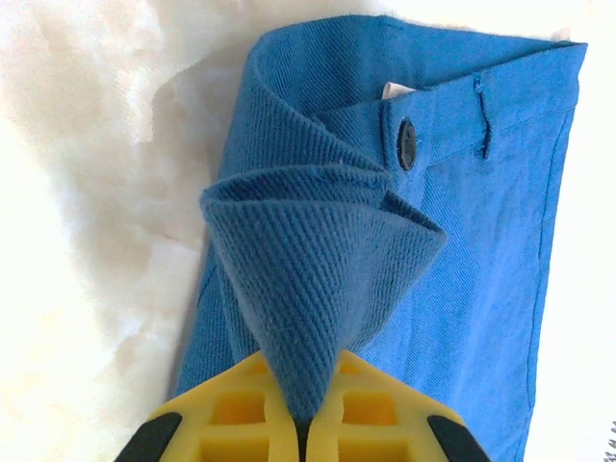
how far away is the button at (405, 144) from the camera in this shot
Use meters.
0.154 meters
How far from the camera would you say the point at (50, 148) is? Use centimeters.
10.4 centimeters
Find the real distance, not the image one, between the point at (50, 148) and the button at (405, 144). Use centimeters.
12.4 centimeters
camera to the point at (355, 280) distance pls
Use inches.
3.1 inches
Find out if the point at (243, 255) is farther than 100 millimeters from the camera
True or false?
false
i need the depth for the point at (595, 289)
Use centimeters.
42.7 centimeters
